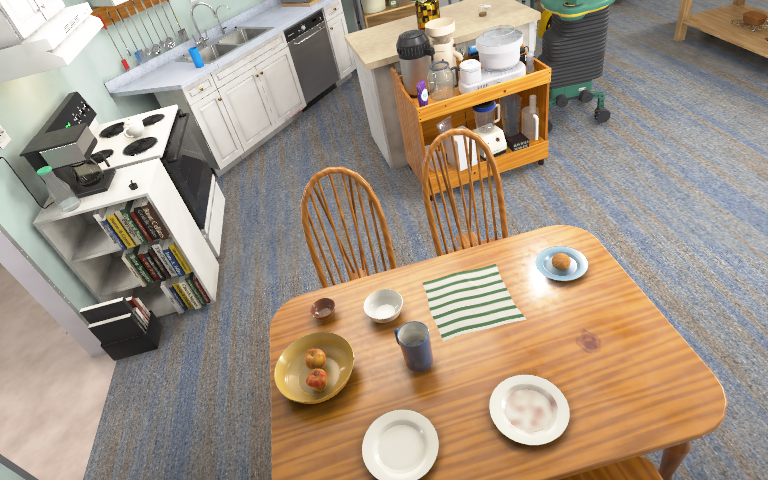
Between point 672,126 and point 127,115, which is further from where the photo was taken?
point 127,115

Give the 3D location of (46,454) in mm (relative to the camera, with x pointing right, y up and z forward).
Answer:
(-1779, -1130, 2569)

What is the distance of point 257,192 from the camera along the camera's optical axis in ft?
13.596

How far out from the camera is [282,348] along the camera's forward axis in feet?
6.005

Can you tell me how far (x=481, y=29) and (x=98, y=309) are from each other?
10.092 feet

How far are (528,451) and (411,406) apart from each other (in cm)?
37.1

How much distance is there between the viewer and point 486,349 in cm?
166.0

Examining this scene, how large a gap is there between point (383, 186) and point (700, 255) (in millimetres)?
2166

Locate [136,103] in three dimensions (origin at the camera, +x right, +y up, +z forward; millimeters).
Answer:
(-2133, 1177, 4202)

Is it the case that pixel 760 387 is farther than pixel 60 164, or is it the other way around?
pixel 60 164

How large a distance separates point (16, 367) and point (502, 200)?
3.166 metres

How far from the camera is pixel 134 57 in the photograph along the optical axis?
13.438 feet

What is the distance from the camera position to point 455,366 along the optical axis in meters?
1.633

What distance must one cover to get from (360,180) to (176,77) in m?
2.593

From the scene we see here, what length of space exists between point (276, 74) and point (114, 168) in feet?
6.972

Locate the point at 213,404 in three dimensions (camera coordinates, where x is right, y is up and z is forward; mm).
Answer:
(-913, -881, 2609)

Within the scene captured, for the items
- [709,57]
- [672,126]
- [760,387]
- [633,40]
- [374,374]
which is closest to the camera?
[374,374]

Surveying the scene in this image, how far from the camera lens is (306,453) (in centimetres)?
150.0

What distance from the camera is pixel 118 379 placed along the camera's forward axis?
9.402 ft

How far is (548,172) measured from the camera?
11.795 feet

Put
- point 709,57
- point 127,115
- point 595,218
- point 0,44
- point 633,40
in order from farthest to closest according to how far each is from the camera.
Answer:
point 633,40, point 709,57, point 127,115, point 595,218, point 0,44

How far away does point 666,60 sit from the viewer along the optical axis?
4550 mm

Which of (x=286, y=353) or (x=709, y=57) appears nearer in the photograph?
(x=286, y=353)
